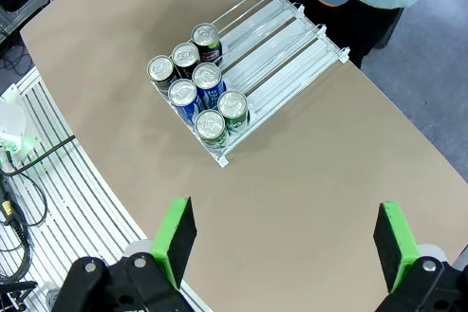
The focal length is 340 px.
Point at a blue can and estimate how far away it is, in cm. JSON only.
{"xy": [207, 80], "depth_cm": 59.4}
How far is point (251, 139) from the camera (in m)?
0.71
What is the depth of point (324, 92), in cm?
75.1
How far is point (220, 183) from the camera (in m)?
0.68
